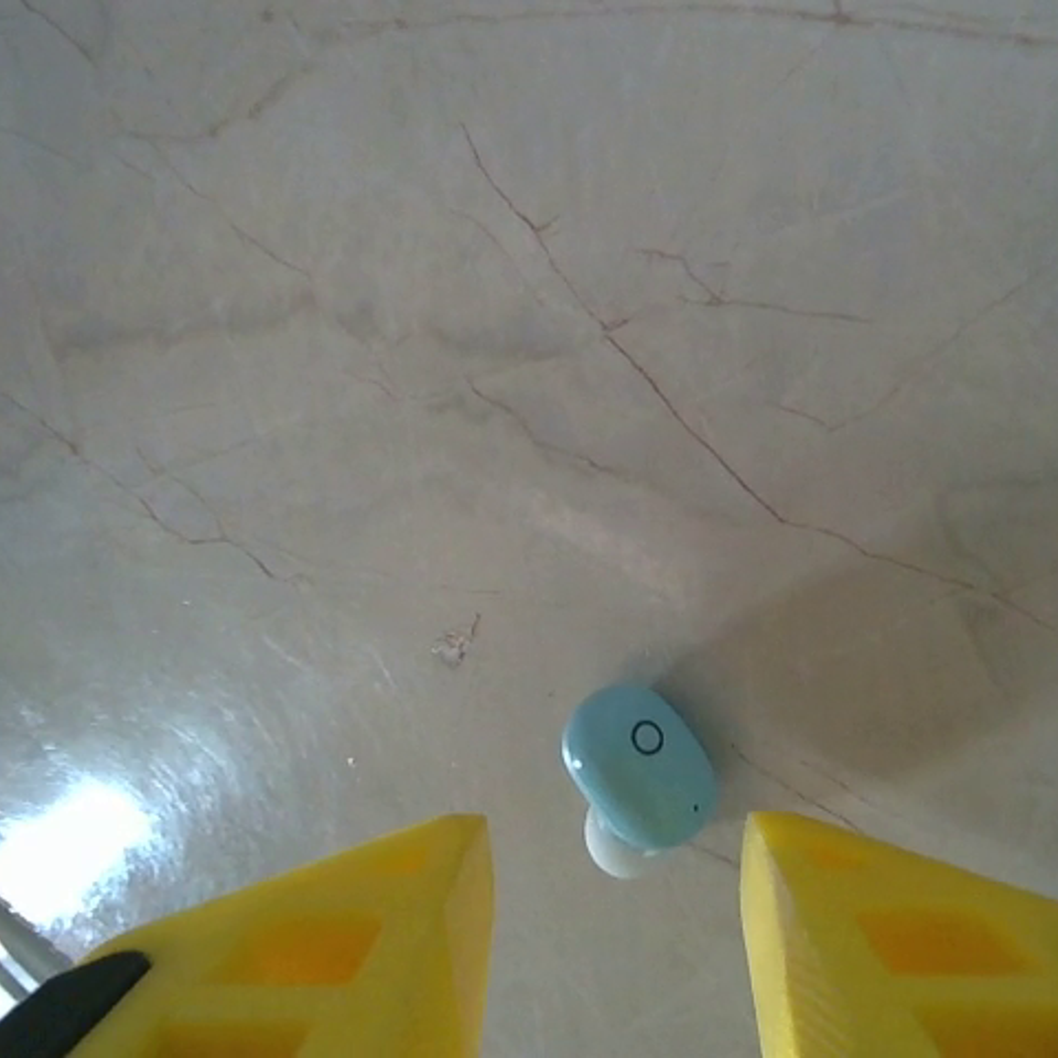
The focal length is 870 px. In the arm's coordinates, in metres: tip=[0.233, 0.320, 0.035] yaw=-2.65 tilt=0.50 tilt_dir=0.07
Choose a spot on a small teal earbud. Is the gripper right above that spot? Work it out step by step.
Small teal earbud: at (638, 761)
Spot straight below the gripper: (663, 796)
Offset right in the image: about -0.003 m
Offset up in the image: about 0.004 m
Image right, in the arm's axes = (cos(yaw), sin(yaw)) = (cos(-2.65), sin(-2.65)) = (-0.882, -0.472)
Image up, in the arm's axes = (-sin(yaw), cos(yaw)) = (0.472, -0.882)
Move = offset right * image right + offset up * image up = -0.003 * (-0.882, -0.472) + 0.004 * (0.472, -0.882) = (0.005, -0.002) m
Target = tip + move = (0.233, 0.320) + (0.005, -0.002) = (0.238, 0.318) m
Distance to move = sqrt(0.005^2 + (-0.002)^2) = 0.005 m
Lined up (within 0.02 m)? 0.005 < 0.02, so yes
